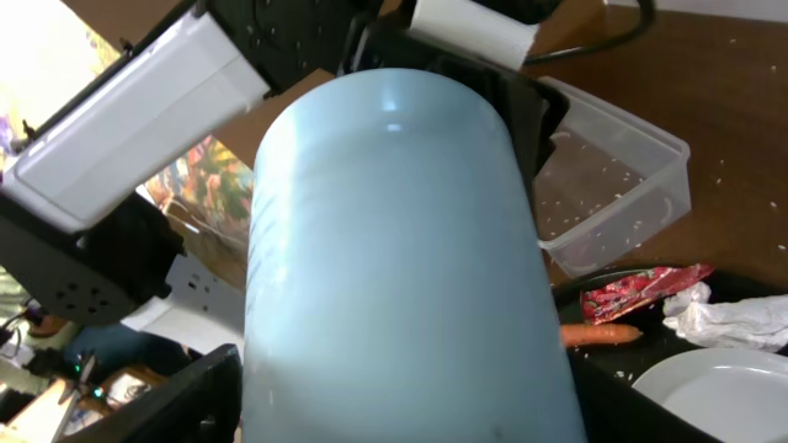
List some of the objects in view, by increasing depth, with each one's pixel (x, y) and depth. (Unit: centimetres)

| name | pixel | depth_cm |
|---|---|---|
| white plate | [731, 395] | 34.3 |
| white crumpled tissue | [759, 323] | 35.0 |
| black tray | [659, 342] | 40.3 |
| orange carrot | [592, 334] | 43.1 |
| red candy wrapper | [613, 300] | 44.8 |
| clear plastic container | [613, 179] | 56.7 |

